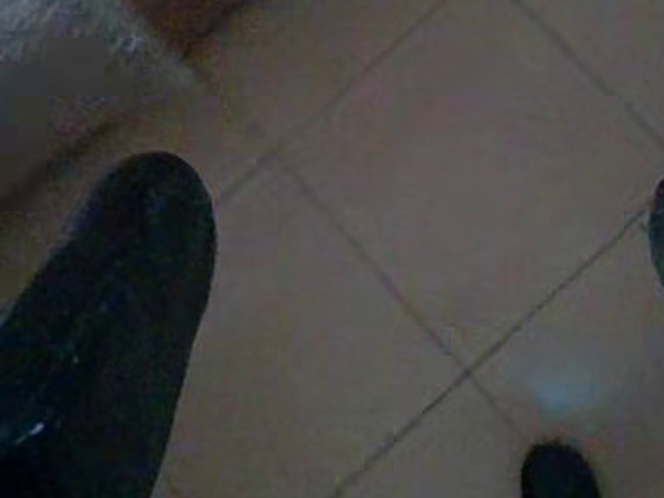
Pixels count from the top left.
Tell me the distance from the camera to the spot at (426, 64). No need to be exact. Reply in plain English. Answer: Close to 74 cm.
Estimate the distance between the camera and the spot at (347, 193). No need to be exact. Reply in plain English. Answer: It's about 75 cm away.
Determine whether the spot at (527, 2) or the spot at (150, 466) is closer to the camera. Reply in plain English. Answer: That would be the spot at (150, 466).
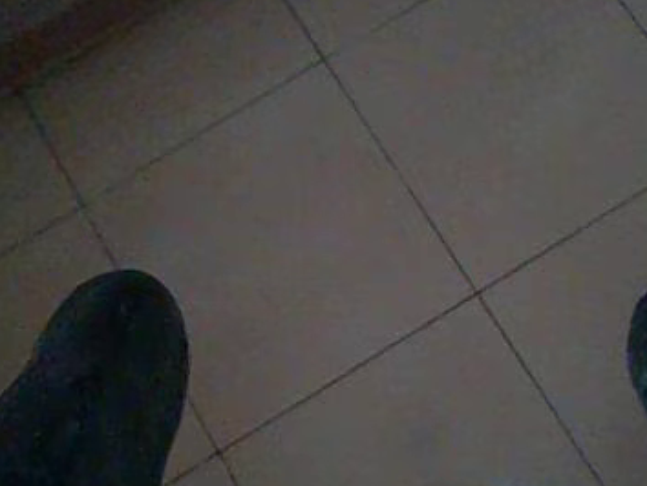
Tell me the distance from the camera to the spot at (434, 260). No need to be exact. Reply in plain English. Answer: Close to 71 cm.
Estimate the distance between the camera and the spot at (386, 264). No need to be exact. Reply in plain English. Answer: It's about 72 cm away.
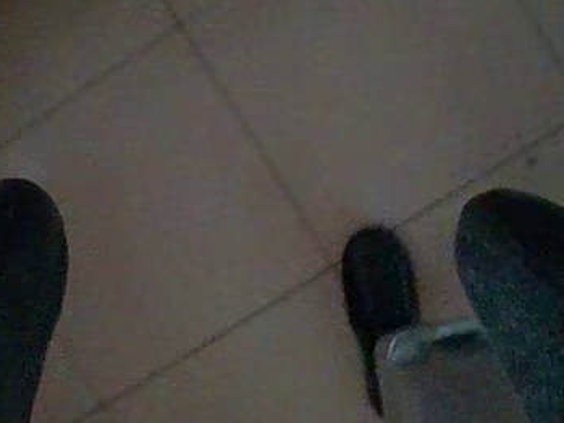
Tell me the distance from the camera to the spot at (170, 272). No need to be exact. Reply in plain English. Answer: Close to 68 cm.
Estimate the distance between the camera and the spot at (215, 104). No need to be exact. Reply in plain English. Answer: It's about 66 cm away.
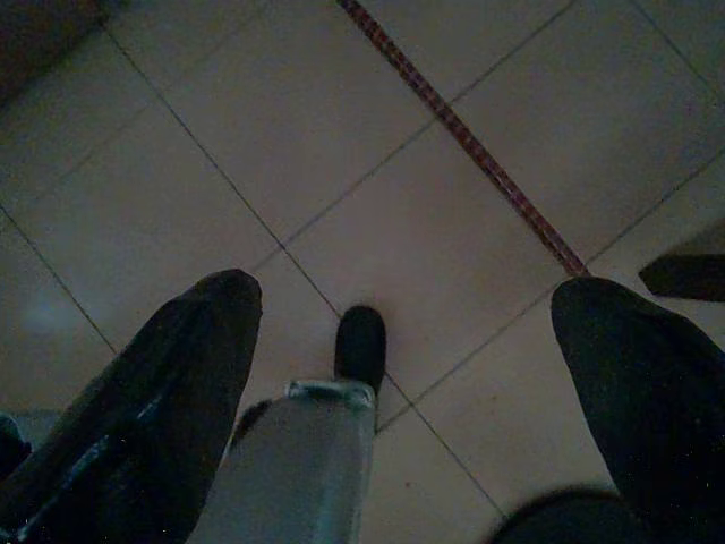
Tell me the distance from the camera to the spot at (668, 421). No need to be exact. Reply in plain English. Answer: Close to 7 cm.
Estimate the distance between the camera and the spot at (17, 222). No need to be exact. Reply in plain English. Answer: It's about 69 cm away.
